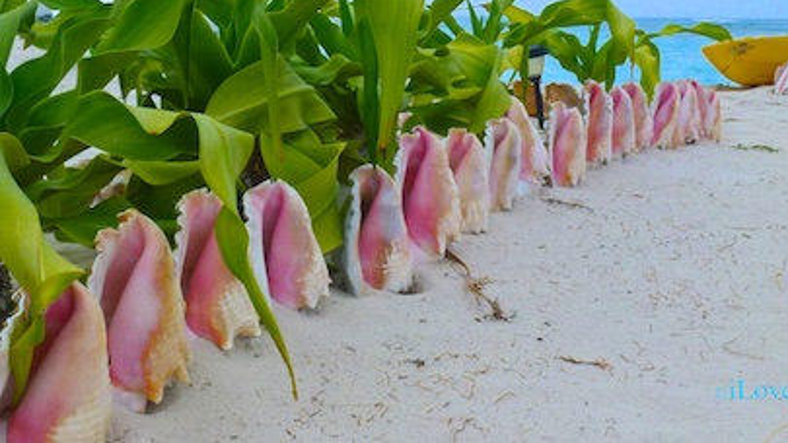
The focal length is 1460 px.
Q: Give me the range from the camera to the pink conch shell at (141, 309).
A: 1.62m
